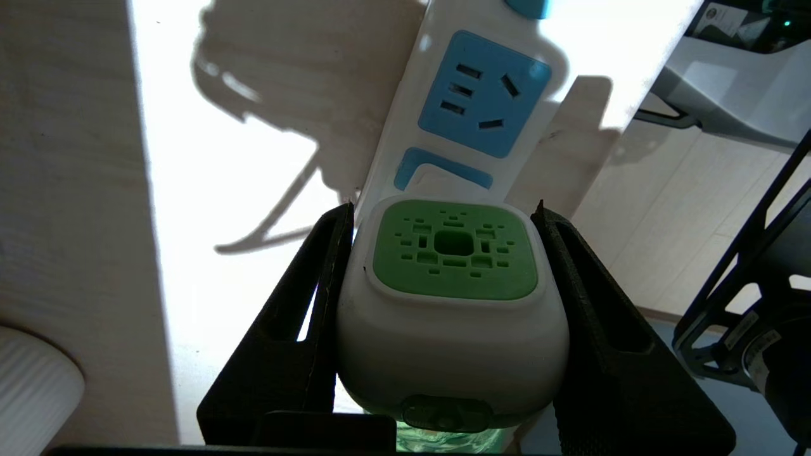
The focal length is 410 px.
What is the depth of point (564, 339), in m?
0.08
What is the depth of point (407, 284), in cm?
8.2
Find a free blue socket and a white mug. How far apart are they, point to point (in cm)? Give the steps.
Free blue socket: pixel (484, 95), depth ~ 16.0 cm
White mug: pixel (32, 380), depth ~ 25.8 cm
Difference in the image plane ~ 30.5 cm
Depth difference = 25.8 - 16.0 = 9.8 cm
Total distance = sqrt(difference in the image plane**2 + depth difference**2) = sqrt(30.5**2 + 9.8**2) = 32.0 cm
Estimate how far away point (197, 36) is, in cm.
15.7
